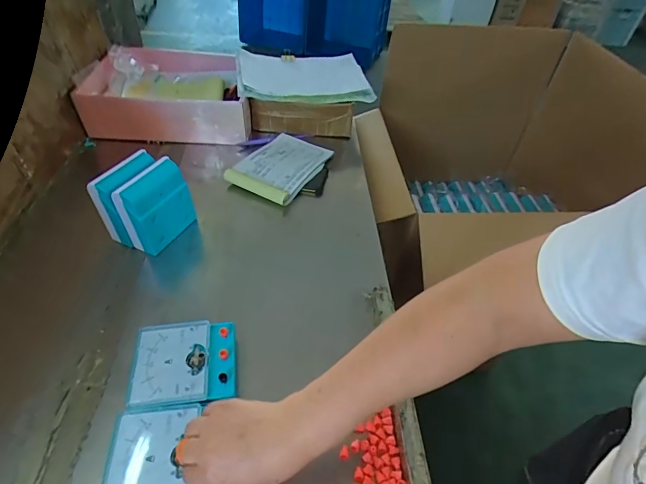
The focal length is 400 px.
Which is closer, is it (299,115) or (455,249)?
(455,249)

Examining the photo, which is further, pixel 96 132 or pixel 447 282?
pixel 96 132

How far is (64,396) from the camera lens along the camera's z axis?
46.8 cm

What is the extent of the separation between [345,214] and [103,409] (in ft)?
1.57

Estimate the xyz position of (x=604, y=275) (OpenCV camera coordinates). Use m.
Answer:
(0.175, 0.021, 0.251)

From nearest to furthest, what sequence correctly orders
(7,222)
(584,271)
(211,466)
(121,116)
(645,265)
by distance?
(645,265) < (584,271) < (211,466) < (7,222) < (121,116)

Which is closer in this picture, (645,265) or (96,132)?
(645,265)

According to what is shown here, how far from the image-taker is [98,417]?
0.45 metres

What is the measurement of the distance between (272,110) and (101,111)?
13.43 inches

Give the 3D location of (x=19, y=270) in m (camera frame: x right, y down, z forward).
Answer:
(-0.481, 0.045, 0.639)

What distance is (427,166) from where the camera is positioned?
140.3 centimetres

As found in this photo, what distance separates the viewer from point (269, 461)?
331 mm

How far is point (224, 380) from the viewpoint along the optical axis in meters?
0.46

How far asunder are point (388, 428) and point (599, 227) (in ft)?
1.03

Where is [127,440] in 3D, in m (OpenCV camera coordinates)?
(-0.197, 0.200, 0.407)

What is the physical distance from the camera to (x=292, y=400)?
35.3 centimetres

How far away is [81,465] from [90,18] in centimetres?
88.1

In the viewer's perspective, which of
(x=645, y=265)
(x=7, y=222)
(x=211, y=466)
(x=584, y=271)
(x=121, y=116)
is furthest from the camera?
(x=121, y=116)

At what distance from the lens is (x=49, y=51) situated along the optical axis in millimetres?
737

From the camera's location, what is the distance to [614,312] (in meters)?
0.25

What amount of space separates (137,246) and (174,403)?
0.29 meters

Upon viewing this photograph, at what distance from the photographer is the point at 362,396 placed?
339 millimetres

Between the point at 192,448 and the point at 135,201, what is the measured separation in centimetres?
35.8
